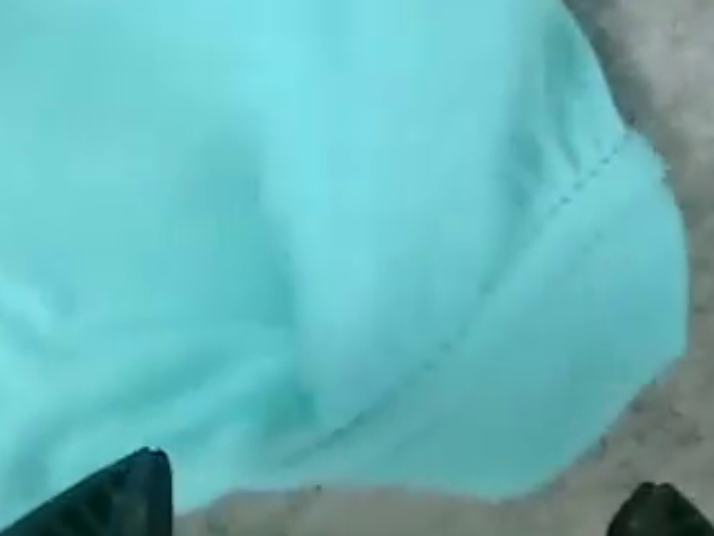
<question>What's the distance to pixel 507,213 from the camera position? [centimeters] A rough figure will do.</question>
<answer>About 16cm</answer>
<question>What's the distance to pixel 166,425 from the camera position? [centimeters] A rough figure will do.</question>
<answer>About 18cm</answer>
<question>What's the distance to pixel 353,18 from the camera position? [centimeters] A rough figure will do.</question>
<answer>About 15cm</answer>
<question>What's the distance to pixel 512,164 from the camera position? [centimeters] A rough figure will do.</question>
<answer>About 16cm</answer>
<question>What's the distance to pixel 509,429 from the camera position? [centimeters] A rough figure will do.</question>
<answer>About 18cm</answer>
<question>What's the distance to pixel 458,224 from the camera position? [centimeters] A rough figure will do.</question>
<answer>About 16cm</answer>
